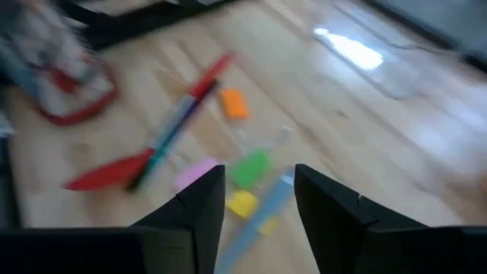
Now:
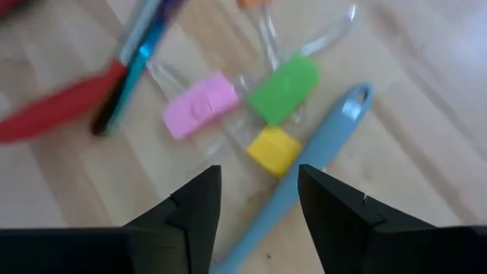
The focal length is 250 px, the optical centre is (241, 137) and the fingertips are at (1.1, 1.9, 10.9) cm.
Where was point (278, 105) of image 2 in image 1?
[246, 177]
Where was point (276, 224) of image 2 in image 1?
[243, 252]
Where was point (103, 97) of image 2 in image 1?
[136, 169]
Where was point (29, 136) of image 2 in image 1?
[88, 190]
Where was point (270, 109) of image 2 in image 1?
[241, 179]
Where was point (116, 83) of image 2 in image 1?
[146, 161]
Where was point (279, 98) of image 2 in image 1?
[247, 172]
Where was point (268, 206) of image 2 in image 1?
[239, 239]
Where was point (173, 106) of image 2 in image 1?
[181, 176]
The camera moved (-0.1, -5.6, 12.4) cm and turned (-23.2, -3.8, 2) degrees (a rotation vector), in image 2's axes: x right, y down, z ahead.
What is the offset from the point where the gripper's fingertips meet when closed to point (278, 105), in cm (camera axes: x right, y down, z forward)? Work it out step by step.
Same point in image 1: (246, 177)
Lens distortion: small
With the camera's turn undone = (246, 177) rotated by (23.2, 3.8, -2) degrees = (263, 74)
Disparity in y = 74 - 105 = -31 px
Pixels from centre = 74 - 137 = -63 px
Depth = (focal length × move down - pixels from centre × move ahead) / disparity = (250 × (-5.6) - (-63) × 12.4) / (-31) = (-1400 - (-781.2)) / (-31) = -618.8 / (-31) = 20.0 cm
Right of the camera = (x - centre x) × depth / focal length = (278 - 241) × 20.0 / 250 = 3.0 cm
Down from the camera = (y - centre y) × depth / focal length = (105 - 137) × 20.0 / 250 = -2.6 cm
From the fingertips = (right, down, depth) - fingertips = (3.0, -2.6, 20.0) - (1.1, 1.9, 10.9) = (1.9, -4.5, 9.1) cm
Between the fingers? no
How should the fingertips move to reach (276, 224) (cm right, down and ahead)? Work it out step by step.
Same point in image 1: (243, 252)
Lens distortion: small
With the camera's turn undone = (243, 252) rotated by (23.2, 3.8, -2) degrees = (261, 143)
Disparity in y = 143 - 224 = -81 px
Pixels from centre = 143 - 137 = 6 px
Depth = (focal length × move down - pixels from centre × move ahead) / disparity = (250 × (-5.6) - 6 × 12.4) / (-81) = (-1400 - 74.4) / (-81) = -1474.4 / (-81) = 18.2 cm
Right of the camera = (x - centre x) × depth / focal length = (276 - 241) × 18.2 / 250 = 2.5 cm
Down from the camera = (y - centre y) × depth / focal length = (224 - 137) × 18.2 / 250 = 6.3 cm
From the fingertips = (right, down, depth) - fingertips = (2.5, 6.3, 18.2) - (1.1, 1.9, 10.9) = (1.4, 4.4, 7.3) cm
Between the fingers? no
